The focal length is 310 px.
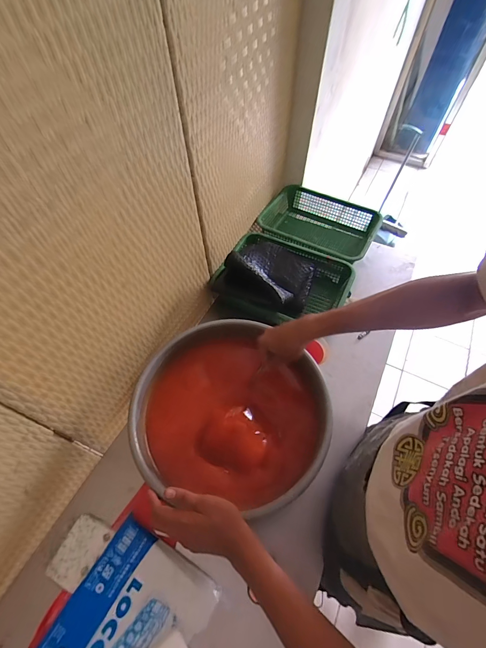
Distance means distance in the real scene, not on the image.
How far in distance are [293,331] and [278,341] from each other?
0.107 ft

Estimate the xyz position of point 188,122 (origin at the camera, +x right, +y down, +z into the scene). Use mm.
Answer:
(-96, -354, 545)

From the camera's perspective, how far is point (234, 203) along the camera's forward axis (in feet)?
2.689

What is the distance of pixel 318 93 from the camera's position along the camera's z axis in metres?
0.906

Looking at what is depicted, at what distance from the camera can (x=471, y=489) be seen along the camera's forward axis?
0.267 m

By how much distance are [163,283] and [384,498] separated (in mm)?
555

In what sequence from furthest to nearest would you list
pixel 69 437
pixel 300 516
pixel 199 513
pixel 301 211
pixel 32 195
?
1. pixel 301 211
2. pixel 300 516
3. pixel 69 437
4. pixel 199 513
5. pixel 32 195

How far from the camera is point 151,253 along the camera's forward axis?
61.3cm

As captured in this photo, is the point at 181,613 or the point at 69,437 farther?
the point at 69,437

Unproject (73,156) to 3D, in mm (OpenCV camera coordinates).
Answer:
(-219, -217, 402)

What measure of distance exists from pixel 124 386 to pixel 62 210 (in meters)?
0.427

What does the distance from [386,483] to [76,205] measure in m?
0.549

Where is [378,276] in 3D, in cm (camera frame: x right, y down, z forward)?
(43.4, -15.2, 99.7)

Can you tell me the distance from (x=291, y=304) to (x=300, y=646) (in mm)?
653

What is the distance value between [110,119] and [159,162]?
0.378ft

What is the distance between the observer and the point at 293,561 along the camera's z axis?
700 millimetres

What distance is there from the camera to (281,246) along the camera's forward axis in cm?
91.9

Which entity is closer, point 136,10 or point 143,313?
point 136,10

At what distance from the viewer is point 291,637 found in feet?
1.171

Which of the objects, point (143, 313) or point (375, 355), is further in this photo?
point (375, 355)

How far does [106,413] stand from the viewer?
0.709 m

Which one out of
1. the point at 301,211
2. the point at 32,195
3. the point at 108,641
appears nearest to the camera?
the point at 32,195

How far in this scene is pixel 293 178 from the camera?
131.9 cm
